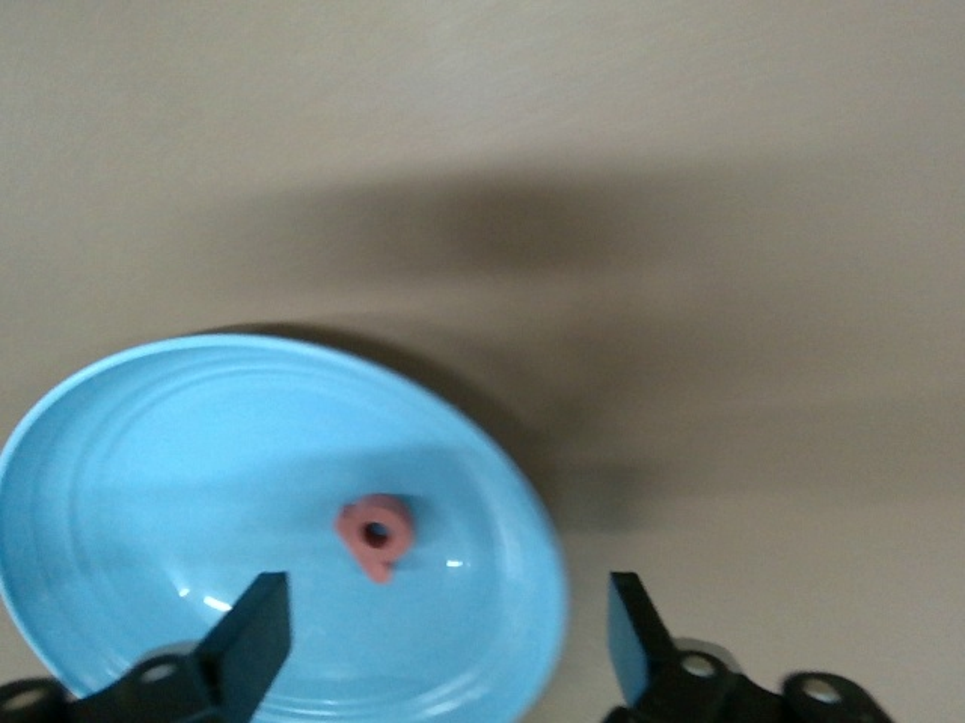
Could you tell me the side and height adjustment to line the gripper up with the blue plate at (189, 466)?
A: left: 0.095 metres, down: 0.024 metres
B: right: 0.095 metres, down: 0.024 metres
C: left: 0.095 metres, up: 0.024 metres
D: right: 0.095 metres, up: 0.024 metres
-> C: left: 0.095 metres, up: 0.024 metres
How far does the blue plate lie from the point of view of this shot?
A: 0.135 metres
B: 0.204 metres
-> B: 0.204 metres
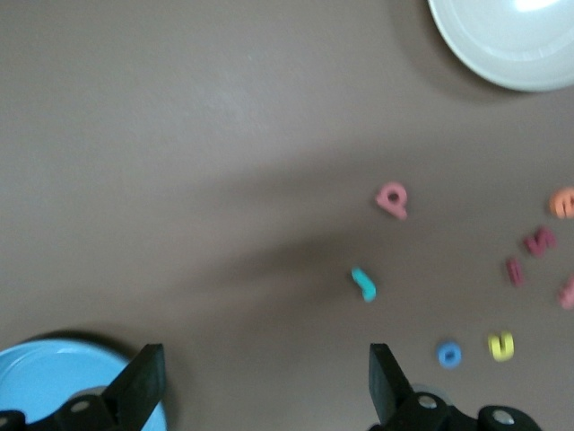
Could you tell me the side and height adjustment to line the gripper up with the blue plate at (42, 372)?
A: left: 0.239 metres, down: 0.107 metres
B: right: 0.239 metres, up: 0.107 metres
C: left: 0.239 metres, up: 0.107 metres
D: right: 0.239 metres, down: 0.107 metres
-> A: left: 0.239 metres, down: 0.107 metres
How far does the blue plate at (42, 372) lie from the point of view of this shot?
A: 0.161 metres
B: 0.075 metres
C: 0.348 metres
-> C: 0.348 metres
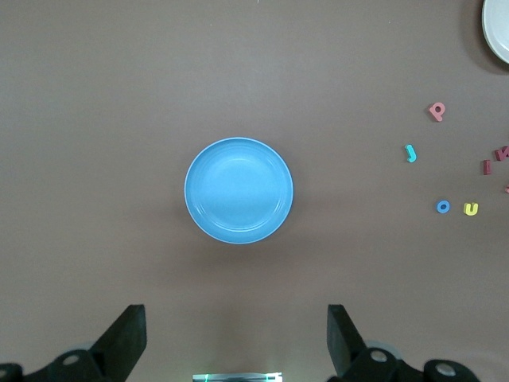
How far does the blue plate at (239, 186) lie from the point of view of this shot?
A: 1.102 metres
B: 0.578 metres
-> B: 0.578 metres
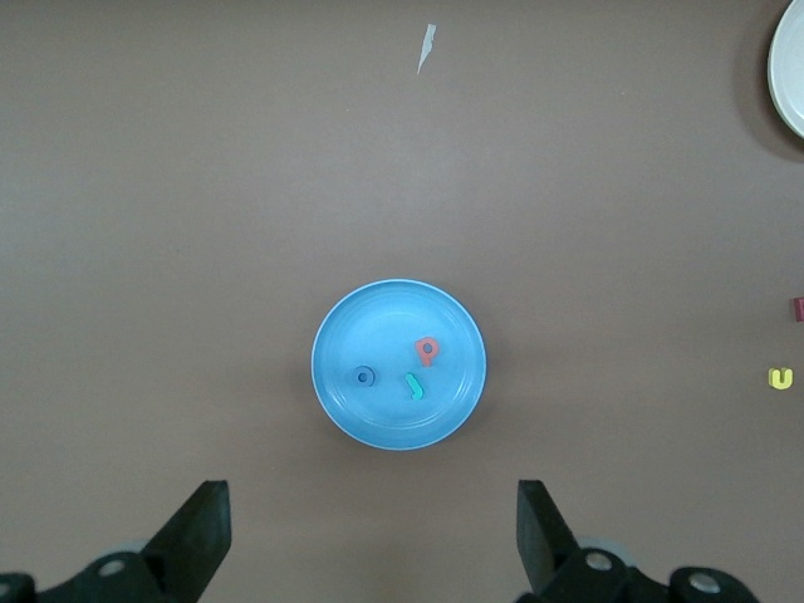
How far does the blue plate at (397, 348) lie from the point of view of this shot?
A: 0.568 metres
B: 1.016 metres
-> A: 0.568 metres
